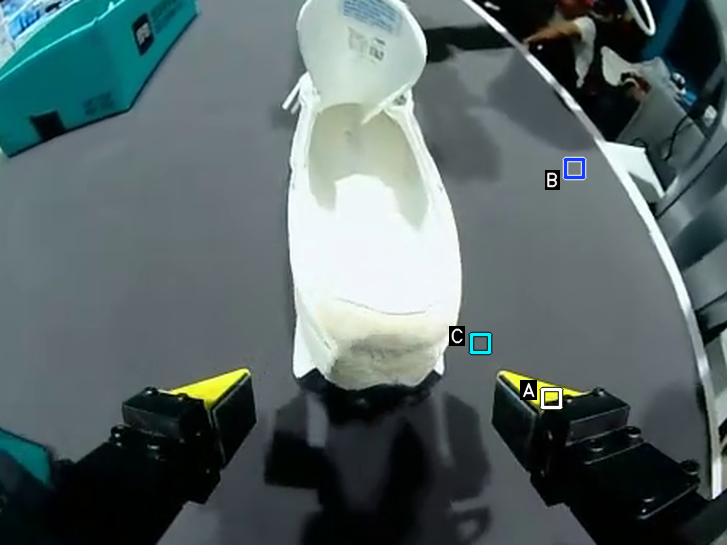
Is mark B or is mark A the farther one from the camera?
mark B
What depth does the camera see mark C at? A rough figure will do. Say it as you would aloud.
twenty-two centimetres
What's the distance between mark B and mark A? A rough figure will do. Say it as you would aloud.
thirty-three centimetres
